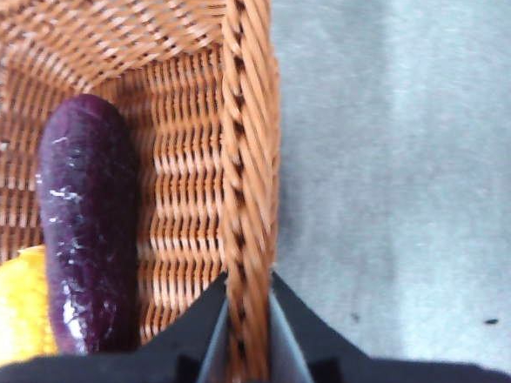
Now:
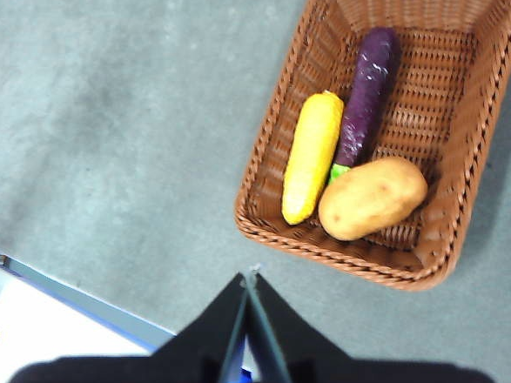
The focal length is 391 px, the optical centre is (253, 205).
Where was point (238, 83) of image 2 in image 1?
out of view
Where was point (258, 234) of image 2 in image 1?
out of view
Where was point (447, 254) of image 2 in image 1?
out of view
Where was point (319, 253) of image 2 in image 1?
out of view
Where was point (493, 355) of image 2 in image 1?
out of view
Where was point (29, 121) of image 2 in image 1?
out of view
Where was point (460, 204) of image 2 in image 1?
out of view
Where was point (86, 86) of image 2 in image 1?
out of view
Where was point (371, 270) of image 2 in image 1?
out of view
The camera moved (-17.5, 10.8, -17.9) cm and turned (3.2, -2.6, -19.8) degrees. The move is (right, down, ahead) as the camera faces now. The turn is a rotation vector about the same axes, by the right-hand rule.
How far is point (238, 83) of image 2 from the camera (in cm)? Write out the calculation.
Match in image 1: out of view, so can't triangulate
Estimated depth ≈ 48.6 cm
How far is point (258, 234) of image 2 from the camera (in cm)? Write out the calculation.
Match in image 1: out of view, so can't triangulate
Estimated depth ≈ 35.5 cm
